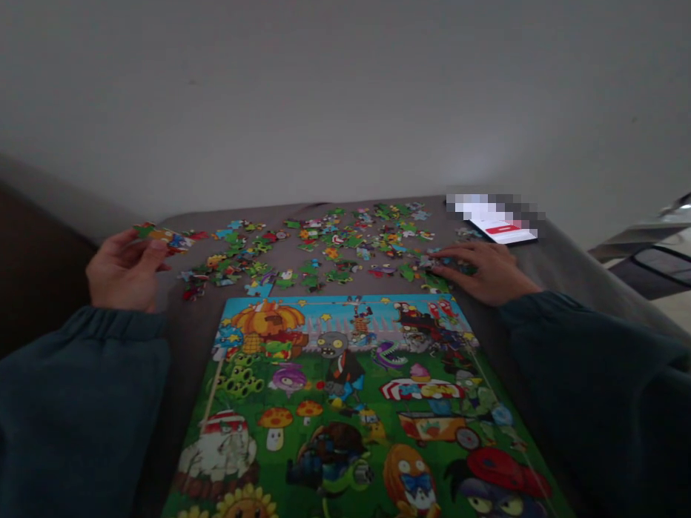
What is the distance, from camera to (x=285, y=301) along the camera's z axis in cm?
31.0

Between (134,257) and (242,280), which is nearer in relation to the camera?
(134,257)

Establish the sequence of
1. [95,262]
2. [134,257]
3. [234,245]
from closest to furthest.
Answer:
[95,262] < [134,257] < [234,245]

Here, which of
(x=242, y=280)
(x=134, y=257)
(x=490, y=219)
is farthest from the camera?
(x=490, y=219)

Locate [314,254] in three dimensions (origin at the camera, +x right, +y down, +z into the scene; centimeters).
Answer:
(-5.0, -0.9, 37.4)

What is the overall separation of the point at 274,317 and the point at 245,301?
1.97 inches

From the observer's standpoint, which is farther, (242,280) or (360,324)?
(242,280)

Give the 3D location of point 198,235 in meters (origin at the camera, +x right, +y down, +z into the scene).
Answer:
(-0.250, -0.053, 0.377)

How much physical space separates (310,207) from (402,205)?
0.583 feet

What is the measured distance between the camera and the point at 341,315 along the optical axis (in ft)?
0.989

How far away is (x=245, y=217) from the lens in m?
0.434

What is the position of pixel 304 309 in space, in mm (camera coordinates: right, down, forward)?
(-54, 87, 302)

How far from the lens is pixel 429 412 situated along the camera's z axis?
23.0 centimetres

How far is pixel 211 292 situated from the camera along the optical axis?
1.003 ft

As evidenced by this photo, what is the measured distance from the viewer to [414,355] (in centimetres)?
27.0

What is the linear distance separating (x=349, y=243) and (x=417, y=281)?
128 mm

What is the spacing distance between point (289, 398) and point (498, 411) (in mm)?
196

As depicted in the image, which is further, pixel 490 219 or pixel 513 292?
pixel 490 219

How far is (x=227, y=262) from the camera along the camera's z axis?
0.340m

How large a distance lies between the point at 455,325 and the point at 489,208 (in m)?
0.298

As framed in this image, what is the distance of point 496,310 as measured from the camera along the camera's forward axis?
11.58 inches

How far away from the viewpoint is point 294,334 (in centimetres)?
27.4

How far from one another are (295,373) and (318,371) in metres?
0.024
